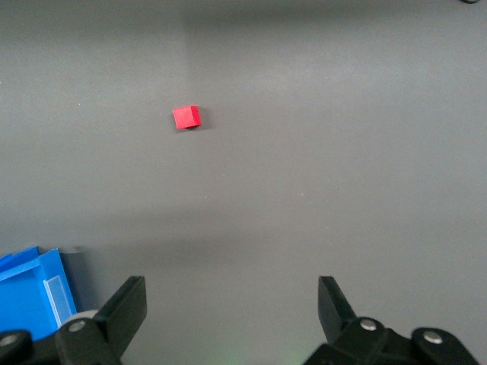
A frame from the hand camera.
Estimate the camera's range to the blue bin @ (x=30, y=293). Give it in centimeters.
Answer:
approx. 58.7 cm
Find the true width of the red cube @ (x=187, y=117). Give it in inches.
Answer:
approx. 1.9 in
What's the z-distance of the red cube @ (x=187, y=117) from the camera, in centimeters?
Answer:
approx. 51.6 cm
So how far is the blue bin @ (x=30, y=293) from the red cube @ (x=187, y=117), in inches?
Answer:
approx. 18.8 in
